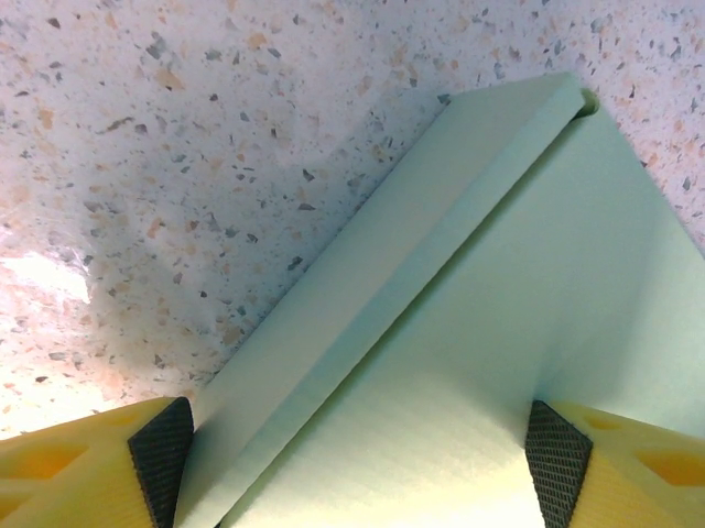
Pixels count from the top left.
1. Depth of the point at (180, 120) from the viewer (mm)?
Roughly 89 millimeters.
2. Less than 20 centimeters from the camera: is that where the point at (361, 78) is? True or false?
True
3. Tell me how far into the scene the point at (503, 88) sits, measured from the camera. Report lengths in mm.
Its depth is about 87 millimeters.
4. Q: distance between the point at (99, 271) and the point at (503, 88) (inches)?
~3.7 inches
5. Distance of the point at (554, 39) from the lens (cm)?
10.5 centimeters from the camera.
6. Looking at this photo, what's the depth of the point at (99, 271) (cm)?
About 9.5 centimeters.
